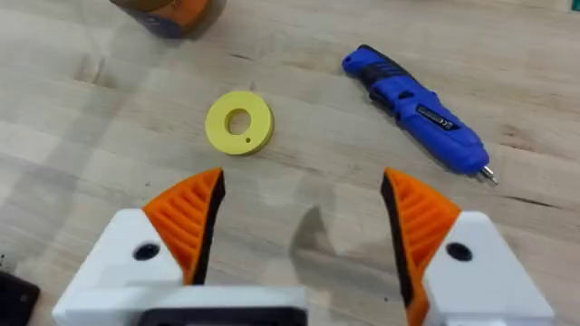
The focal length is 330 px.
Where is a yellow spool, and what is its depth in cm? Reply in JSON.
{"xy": [242, 144], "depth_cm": 42.9}
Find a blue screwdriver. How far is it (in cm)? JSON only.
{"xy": [410, 102], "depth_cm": 38.5}
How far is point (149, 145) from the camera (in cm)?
46.7
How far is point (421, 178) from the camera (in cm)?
40.3
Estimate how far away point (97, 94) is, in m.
0.499
